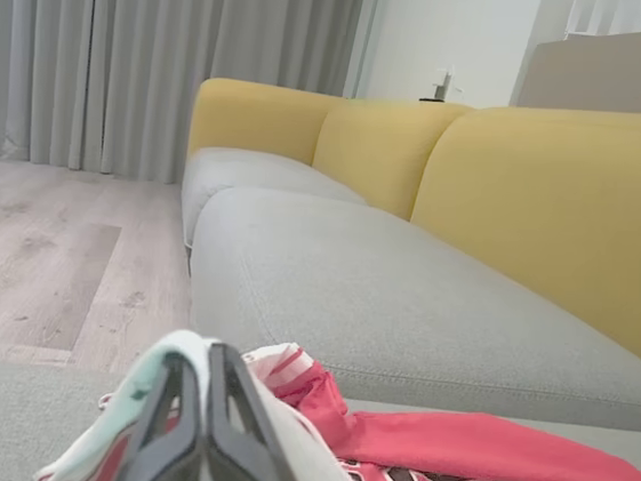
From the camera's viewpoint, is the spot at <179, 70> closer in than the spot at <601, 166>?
No.
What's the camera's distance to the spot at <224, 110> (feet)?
Estimated at 9.1 ft.
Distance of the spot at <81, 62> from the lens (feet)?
That's 10.8 ft.
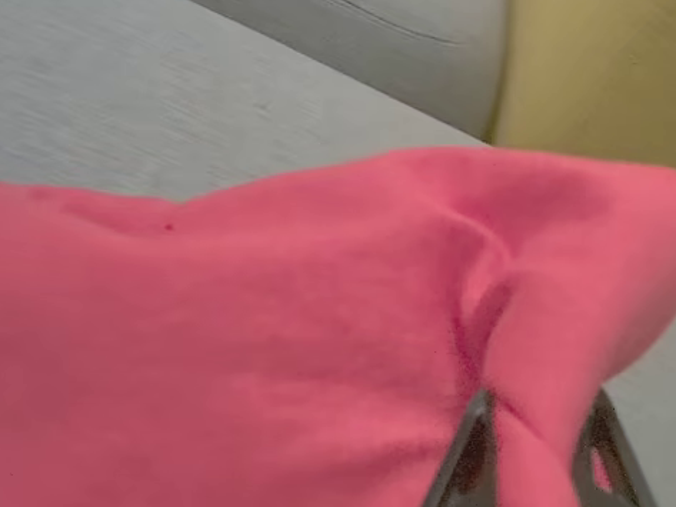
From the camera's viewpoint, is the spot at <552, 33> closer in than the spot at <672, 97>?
No.
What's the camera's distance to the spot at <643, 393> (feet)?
Estimated at 0.9 ft.
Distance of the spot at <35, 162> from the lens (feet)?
That's 0.8 ft.
